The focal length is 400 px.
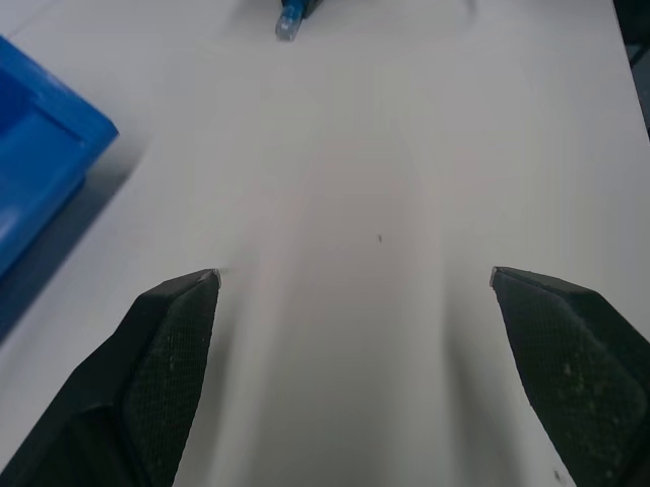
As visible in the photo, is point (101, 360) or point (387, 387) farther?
point (387, 387)

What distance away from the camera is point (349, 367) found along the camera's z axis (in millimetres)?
130

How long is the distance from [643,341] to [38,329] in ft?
0.589

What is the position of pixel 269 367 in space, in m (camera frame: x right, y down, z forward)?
(-0.018, 0.041, 0.132)

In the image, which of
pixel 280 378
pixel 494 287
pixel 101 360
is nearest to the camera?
pixel 101 360

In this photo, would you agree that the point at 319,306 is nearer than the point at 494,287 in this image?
No

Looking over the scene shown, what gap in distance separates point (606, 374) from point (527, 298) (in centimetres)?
2.5

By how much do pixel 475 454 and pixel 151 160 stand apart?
0.582ft

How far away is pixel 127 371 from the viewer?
0.196 ft

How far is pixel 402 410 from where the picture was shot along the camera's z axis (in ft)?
0.401

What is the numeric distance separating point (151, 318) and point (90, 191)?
5.52 inches

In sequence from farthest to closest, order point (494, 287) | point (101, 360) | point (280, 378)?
point (280, 378) → point (494, 287) → point (101, 360)

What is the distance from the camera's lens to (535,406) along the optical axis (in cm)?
8.1

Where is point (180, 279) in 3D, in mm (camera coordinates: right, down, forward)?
(-34, 8, 93)

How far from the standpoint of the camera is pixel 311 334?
0.451 feet

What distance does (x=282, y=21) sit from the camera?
9.30 inches

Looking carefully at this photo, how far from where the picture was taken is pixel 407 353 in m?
0.132

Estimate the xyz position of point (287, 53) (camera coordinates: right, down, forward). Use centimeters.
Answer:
(-2.2, -11.2, 23.1)

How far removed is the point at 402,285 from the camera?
14.6cm

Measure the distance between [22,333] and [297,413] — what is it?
0.108 meters

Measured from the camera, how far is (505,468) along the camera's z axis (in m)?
0.111

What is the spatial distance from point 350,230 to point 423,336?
0.050 metres

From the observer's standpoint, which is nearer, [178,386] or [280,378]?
[178,386]
